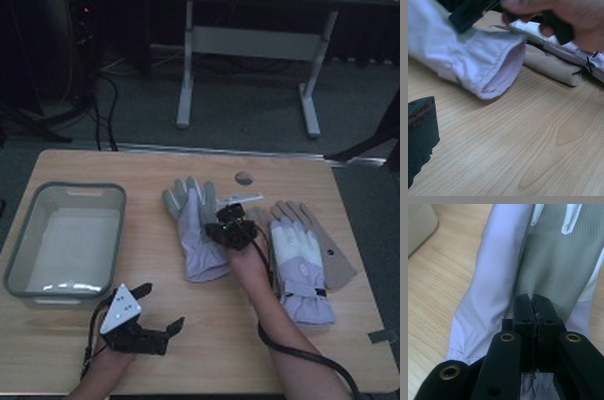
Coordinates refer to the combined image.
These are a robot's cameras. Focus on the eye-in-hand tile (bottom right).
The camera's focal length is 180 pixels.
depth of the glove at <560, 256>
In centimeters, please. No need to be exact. About 11 centimeters.
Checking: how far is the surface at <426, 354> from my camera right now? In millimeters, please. Depth: 168 millimeters.
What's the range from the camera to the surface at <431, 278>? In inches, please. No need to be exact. Looks like 8 inches.
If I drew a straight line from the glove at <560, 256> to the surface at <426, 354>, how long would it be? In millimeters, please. ~145 millimeters
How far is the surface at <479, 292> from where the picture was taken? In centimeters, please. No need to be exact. Its depth is about 12 centimeters.
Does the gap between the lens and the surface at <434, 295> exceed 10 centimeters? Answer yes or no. yes
